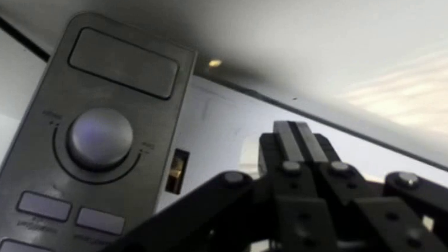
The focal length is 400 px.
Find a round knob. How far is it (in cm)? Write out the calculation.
Pixel: (99, 138)
Opposite edges: (67, 139), (132, 139)
Size in the image = 132 - 67 = 65 px
Real size: about 3.2 cm
Distance = focal length * real size / size in the image = 400 * 3.2 / 65 = 19.7 cm
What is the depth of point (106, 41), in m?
0.234
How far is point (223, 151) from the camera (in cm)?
27.3
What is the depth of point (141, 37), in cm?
24.4
